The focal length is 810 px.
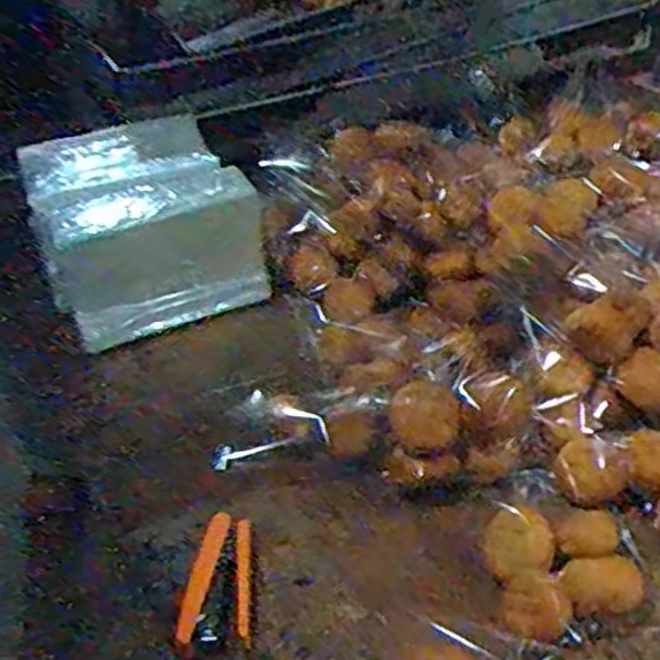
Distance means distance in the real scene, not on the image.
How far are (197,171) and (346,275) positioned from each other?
191mm

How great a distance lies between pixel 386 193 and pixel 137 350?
0.281 meters

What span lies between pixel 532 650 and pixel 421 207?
43.7cm

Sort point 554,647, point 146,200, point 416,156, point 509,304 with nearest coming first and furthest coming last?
point 554,647 → point 509,304 → point 146,200 → point 416,156

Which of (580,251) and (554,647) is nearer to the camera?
(554,647)

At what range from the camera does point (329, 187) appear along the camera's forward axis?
0.842 meters

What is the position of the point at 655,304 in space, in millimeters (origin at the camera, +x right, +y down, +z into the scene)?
(253, -20, 627)

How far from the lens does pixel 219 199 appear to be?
75.8cm

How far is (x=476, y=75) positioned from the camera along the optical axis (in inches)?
35.77

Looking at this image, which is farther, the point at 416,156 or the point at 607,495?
the point at 416,156

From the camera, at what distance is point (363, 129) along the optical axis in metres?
0.826

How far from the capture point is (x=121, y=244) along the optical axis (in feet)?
2.423

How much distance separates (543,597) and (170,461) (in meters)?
0.295

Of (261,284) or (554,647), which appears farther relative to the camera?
(261,284)

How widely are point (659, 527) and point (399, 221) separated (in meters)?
0.379

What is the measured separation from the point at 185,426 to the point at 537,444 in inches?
10.79

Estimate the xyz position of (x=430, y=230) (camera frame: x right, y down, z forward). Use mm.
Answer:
(97, -96, 780)

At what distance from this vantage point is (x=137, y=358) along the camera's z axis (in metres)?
0.771

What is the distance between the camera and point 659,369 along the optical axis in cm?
62.6

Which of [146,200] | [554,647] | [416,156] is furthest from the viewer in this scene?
[416,156]

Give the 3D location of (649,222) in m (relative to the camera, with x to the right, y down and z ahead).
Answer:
(0.278, -0.094, 0.706)

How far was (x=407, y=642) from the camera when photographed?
48.0 centimetres

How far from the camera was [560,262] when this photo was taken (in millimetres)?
695
